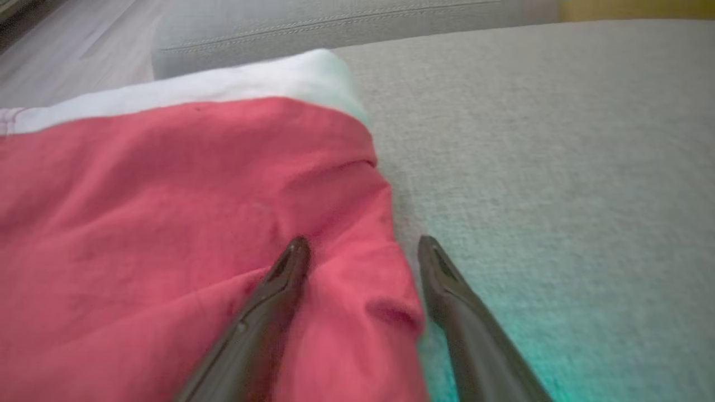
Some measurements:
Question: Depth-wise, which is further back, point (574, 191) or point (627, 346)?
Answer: point (574, 191)

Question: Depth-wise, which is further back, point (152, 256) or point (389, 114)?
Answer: point (389, 114)

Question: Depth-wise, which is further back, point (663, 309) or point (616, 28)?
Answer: point (616, 28)

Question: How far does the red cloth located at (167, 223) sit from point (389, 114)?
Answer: 4.5 inches

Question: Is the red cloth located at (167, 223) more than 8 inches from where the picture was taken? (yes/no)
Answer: no

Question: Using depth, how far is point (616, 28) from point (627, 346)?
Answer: 9.2 inches

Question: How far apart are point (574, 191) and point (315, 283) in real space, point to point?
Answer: 4.3 inches

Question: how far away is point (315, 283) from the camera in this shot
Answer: 3.5 inches

